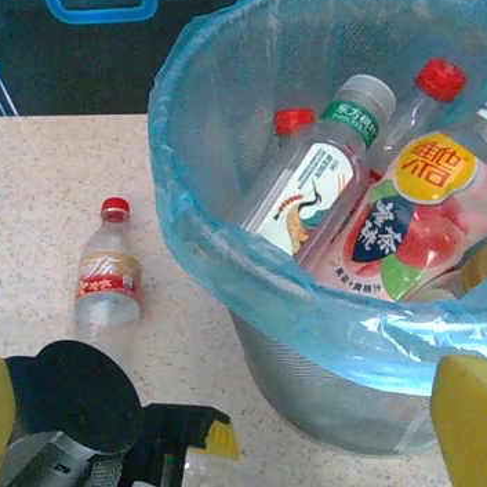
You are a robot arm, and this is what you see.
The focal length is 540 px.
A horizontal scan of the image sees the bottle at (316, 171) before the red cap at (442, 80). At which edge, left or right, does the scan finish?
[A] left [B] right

[B] right

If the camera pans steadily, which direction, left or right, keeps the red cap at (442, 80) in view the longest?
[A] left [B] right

[B] right

